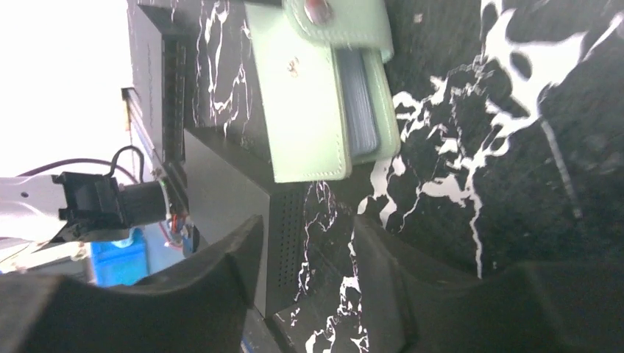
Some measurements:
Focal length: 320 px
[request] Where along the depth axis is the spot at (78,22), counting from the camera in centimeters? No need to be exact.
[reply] 54 cm
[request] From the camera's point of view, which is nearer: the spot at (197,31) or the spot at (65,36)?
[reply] The spot at (197,31)
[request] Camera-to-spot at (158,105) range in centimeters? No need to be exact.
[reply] 36 cm
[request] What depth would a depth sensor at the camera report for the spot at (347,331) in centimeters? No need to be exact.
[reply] 19 cm
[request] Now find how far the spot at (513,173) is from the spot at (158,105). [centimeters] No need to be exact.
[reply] 36 cm
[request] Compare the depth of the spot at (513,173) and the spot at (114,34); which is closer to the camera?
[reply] The spot at (513,173)
